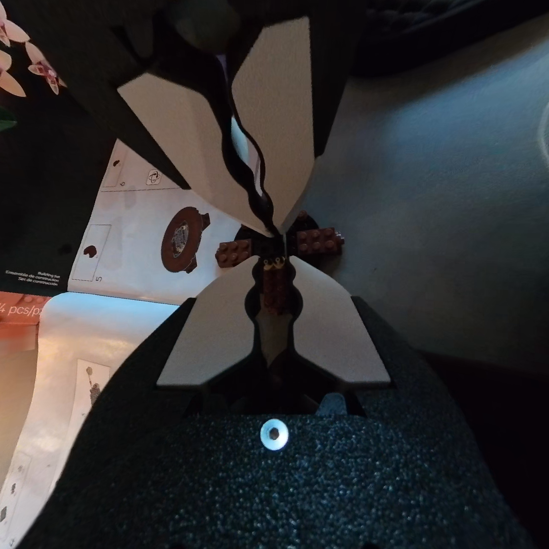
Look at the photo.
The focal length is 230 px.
Measured from the camera, the farther of point column 312, row 223 and point column 122, row 195 is point column 122, row 195.
The distance from the camera to point column 320, row 132 comes out to 8.7cm.
The front-to-back separation from point column 413, row 230 back to point column 56, row 357 is 4.7cm.
Relative to the camera, point column 250, row 245 sits at a depth of 15.7cm.
